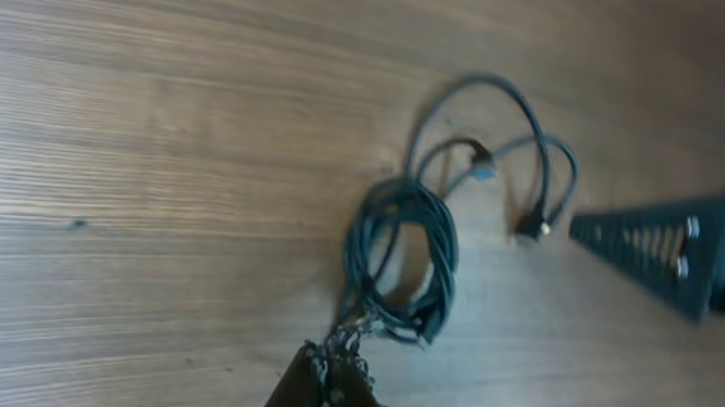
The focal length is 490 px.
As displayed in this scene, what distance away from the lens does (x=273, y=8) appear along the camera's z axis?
1.167ft

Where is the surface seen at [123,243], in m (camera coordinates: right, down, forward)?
(-0.155, 0.026, 0.302)

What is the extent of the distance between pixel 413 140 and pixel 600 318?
301 millimetres

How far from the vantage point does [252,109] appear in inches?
13.65

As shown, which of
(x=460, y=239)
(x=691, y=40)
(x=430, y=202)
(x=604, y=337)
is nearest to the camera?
(x=430, y=202)

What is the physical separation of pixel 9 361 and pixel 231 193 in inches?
6.60

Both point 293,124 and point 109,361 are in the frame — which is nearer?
point 109,361

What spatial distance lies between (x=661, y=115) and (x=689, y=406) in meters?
0.358

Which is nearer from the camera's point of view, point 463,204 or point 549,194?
point 463,204

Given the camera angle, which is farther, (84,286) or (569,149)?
(569,149)

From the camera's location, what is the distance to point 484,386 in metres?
0.453

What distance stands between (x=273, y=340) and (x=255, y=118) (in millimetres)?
163

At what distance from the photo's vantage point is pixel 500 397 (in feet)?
1.517

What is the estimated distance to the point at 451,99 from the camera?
17.27 inches

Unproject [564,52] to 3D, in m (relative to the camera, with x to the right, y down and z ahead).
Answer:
(0.210, -0.157, 0.515)

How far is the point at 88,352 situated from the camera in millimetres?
291

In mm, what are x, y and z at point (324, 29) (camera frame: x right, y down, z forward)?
(-30, -137, 377)

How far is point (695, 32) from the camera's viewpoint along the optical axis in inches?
25.17

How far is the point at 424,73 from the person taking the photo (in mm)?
425

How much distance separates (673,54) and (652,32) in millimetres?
46

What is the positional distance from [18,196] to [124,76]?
9.8 centimetres

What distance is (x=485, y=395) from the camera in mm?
454

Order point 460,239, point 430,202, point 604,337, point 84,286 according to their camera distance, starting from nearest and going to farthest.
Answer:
1. point 84,286
2. point 430,202
3. point 460,239
4. point 604,337
